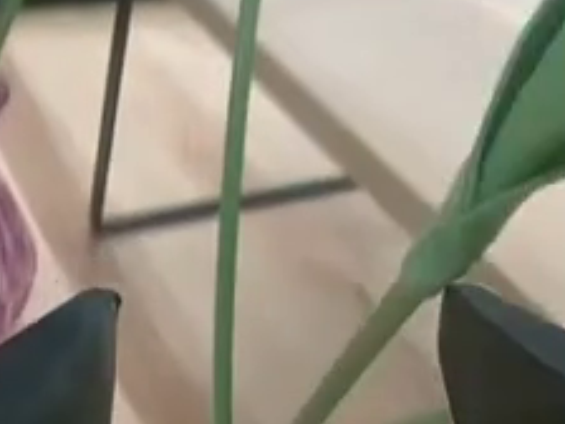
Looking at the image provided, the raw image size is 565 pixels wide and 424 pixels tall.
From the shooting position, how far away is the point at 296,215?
0.43 metres

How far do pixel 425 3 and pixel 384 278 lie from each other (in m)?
0.15

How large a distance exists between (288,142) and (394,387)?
0.18 m

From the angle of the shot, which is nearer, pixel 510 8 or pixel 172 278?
pixel 510 8

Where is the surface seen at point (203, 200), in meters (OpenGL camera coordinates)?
(-0.042, 0.006, -0.426)

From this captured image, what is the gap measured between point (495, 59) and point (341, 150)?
8.2 centimetres

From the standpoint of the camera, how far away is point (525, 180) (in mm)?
127

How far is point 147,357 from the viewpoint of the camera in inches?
13.18

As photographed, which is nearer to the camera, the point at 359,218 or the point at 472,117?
the point at 472,117

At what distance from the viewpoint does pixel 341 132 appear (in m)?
0.22

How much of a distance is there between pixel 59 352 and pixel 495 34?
0.24m

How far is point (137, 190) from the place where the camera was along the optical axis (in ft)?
1.38

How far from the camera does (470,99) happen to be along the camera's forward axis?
0.799 feet

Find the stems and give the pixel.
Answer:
[233, 172]

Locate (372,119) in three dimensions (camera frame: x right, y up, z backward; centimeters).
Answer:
(2.3, 2.5, -22.2)

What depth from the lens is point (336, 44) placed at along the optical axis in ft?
0.84

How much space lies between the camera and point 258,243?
410 millimetres

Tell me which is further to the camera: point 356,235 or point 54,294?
point 356,235
